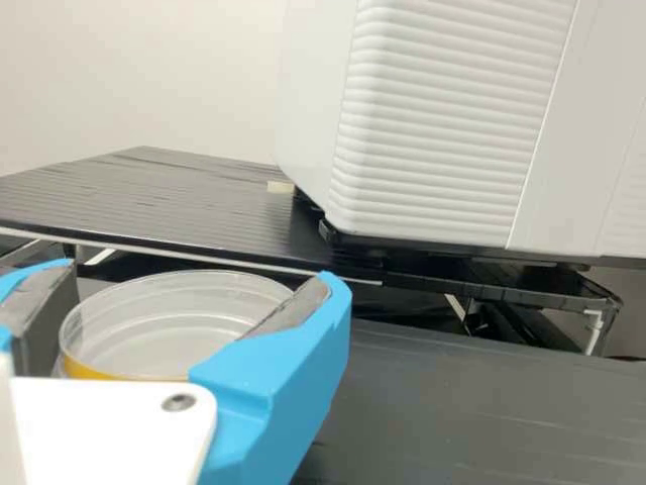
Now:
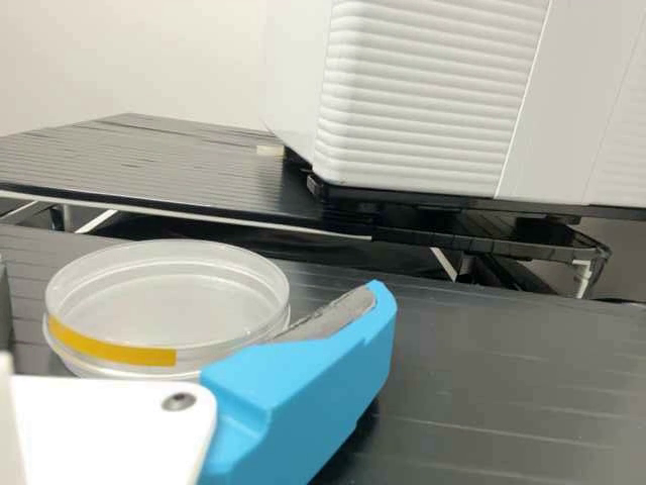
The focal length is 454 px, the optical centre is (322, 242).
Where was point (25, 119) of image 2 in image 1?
[43, 151]
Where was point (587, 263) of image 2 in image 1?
[599, 313]
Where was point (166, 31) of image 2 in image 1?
[183, 70]
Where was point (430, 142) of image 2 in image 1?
[441, 195]
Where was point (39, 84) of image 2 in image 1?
[58, 117]
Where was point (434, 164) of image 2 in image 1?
[445, 215]
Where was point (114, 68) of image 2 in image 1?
[131, 103]
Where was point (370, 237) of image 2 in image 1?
[380, 283]
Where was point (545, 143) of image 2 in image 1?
[555, 197]
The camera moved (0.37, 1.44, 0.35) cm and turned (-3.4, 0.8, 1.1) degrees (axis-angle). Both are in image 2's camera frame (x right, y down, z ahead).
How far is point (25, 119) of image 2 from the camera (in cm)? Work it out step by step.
In image 1: (43, 151)
Lens distortion: small
Without the rotation = (43, 151) rotated by (3.4, -0.8, -1.1) degrees = (28, 127)
Shift in y = 127 − 119 = 8 px, too small to triangulate
Estimated depth ≈ 90.0 cm
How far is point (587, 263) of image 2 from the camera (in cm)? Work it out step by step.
In image 1: (599, 313)
Lens distortion: small
Without the rotation = (599, 313) rotated by (3.4, -0.8, -1.1) degrees = (589, 280)
Shift in y = 280 − 263 = 17 px
Pixels from centre = 280 − 242 = 38 px
Depth = (focal length × move down − pixels from centre × move ahead) ÷ shift = (454 × 1.44 − 38 × 0.35) ÷ 17 = (653.76 − 13.3) ÷ 17 = 640.46 ÷ 17 = 37.7 cm
